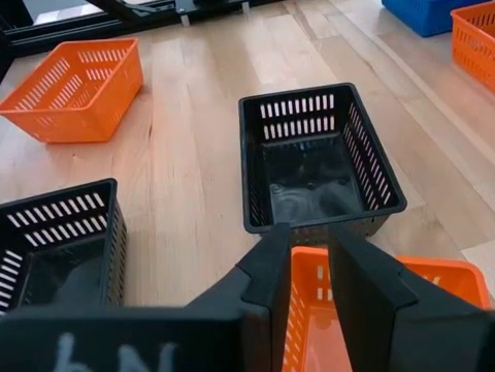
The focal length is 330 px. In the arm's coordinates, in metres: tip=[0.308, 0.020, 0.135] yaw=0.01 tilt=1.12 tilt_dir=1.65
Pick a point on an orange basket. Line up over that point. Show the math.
Orange basket: pixel (66, 118)
Spot straight below the gripper: (325, 365)
Error right in the image ≈ -0.251 m
Error up in the image ≈ 0.233 m
Image right, in the arm's axes = (cos(yaw), sin(yaw)) = (cos(0.01), sin(0.01)) = (1.000, 0.010)
Image up, in the arm's axes = (-sin(yaw), cos(yaw)) = (-0.010, 1.000)
Move = error right × image right + error up × image up = -0.251 × (1.000, 0.010) + 0.233 × (-0.010, 1.000) = (-0.253, 0.230) m
Goal = tip + move = (0.308, 0.020) + (-0.253, 0.230) = (0.055, 0.250) m
Length of the move = √((-0.253)² + 0.230²) = 0.342 m
Lined up before the move (within 0.02 m)? 0.342 ≥ 0.02, so no
